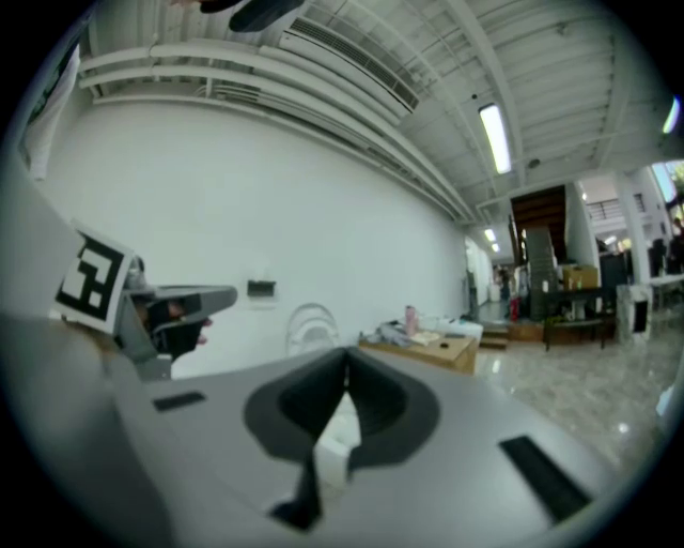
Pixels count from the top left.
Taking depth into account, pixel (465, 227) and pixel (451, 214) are 150 cm apart.
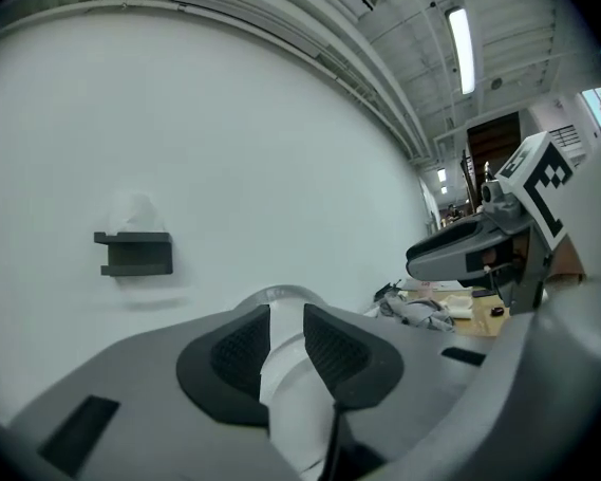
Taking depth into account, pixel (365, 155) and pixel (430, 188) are 425 cm apart.
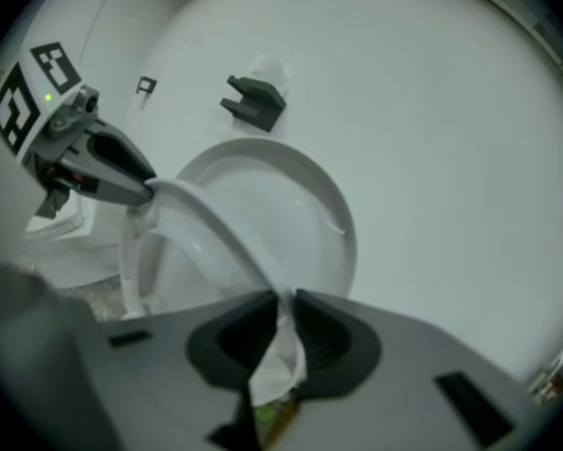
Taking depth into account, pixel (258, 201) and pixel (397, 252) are 35 cm apart.
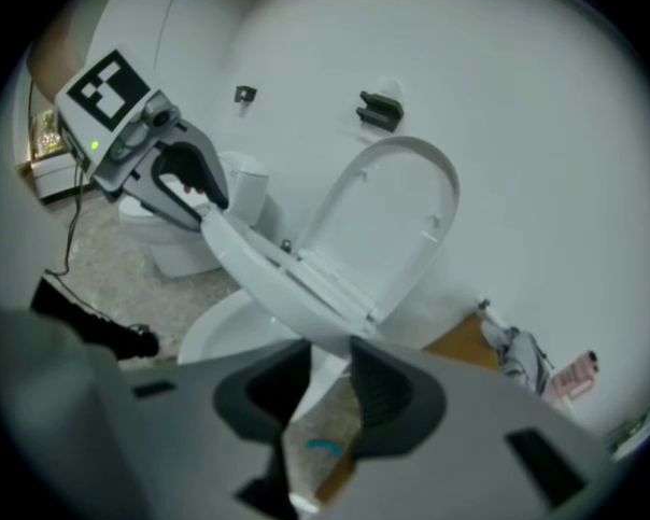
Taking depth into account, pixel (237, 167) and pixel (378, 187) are 68 cm apart.
